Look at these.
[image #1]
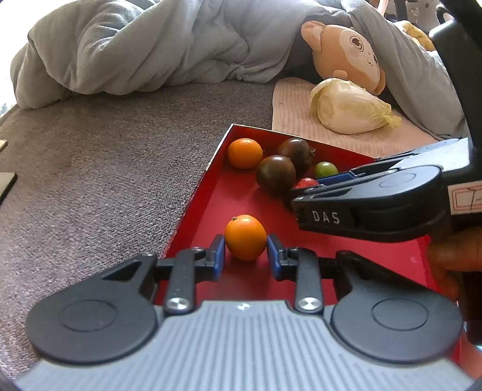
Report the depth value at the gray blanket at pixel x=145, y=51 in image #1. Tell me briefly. It's 28 cm away.
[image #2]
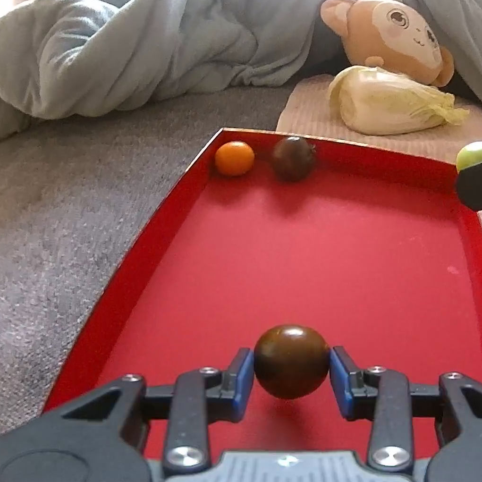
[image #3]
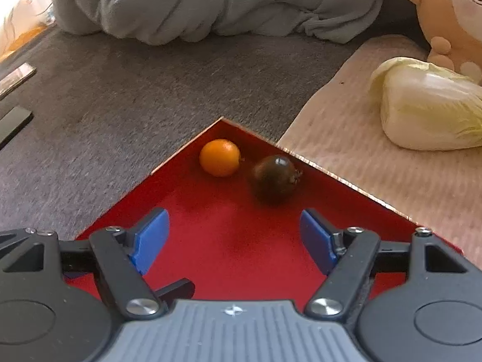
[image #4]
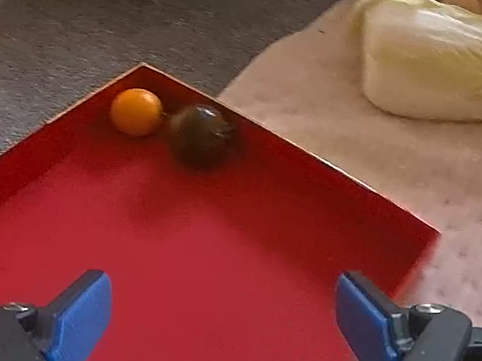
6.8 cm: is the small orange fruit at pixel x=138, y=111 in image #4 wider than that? No.
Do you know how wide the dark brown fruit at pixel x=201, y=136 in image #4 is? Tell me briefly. I'd estimate 4 cm.
